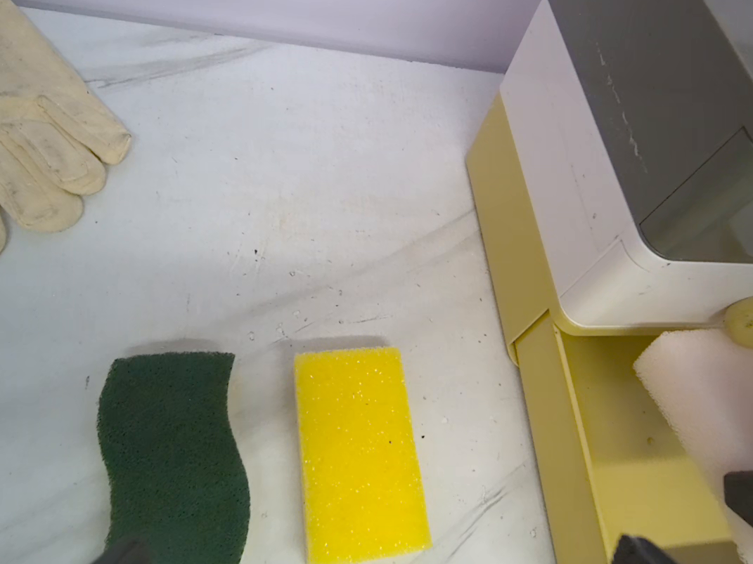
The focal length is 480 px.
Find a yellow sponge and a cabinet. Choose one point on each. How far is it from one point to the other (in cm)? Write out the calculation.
Yellow sponge: at (359, 458), depth: about 27.8 cm
Cabinet: at (600, 173), depth: about 25.6 cm
Difference in the image plane: about 20.0 cm
Depth difference = 27.8 - 25.6 = 2.2 cm
Distance = sqrt(difference in the image plane^2 + depth difference^2) = sqrt(20.0^2 + 2.2^2) = 20.1 cm
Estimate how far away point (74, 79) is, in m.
0.367
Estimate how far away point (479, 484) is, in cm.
30.8
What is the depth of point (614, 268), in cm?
24.8
